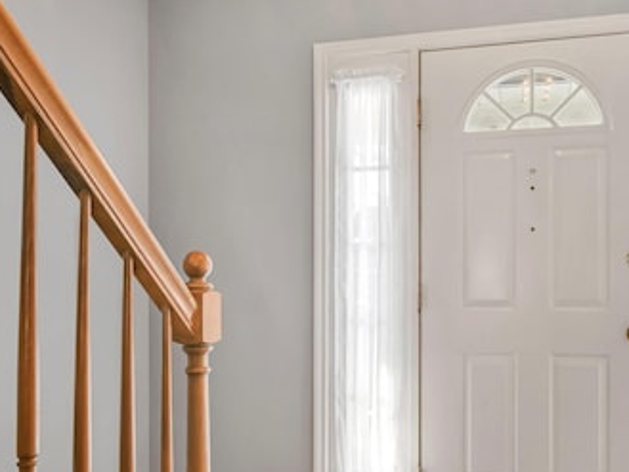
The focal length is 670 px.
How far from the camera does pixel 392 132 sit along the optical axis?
9.84 ft

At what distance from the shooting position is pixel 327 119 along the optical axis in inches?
122

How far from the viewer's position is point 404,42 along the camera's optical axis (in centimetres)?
301

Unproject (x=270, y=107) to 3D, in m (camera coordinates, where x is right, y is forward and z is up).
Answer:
(-0.20, 3.21, 0.59)

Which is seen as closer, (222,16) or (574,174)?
(574,174)

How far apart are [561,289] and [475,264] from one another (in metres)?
0.37

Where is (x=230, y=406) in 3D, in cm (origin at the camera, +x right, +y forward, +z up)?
(-39, 318, -81)

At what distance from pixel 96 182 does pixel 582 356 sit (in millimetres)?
2146

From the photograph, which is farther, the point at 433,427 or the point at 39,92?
the point at 433,427

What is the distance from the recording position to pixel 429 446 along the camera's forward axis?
2870mm

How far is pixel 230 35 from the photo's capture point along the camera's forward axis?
3.31 metres

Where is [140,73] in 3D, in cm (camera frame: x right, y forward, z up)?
(-82, 336, 77)

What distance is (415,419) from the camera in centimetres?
288

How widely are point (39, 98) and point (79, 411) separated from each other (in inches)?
21.8

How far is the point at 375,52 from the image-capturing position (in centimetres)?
305

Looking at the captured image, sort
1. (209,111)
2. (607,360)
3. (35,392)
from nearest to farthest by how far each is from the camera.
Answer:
(35,392) → (607,360) → (209,111)

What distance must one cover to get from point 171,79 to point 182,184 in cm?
51

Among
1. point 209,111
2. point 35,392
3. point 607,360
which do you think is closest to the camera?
point 35,392

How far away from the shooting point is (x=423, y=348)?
292 centimetres

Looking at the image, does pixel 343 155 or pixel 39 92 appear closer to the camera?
pixel 39 92

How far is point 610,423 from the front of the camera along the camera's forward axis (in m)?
2.63

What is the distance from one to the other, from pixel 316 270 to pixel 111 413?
3.65 feet

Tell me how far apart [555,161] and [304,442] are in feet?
5.47
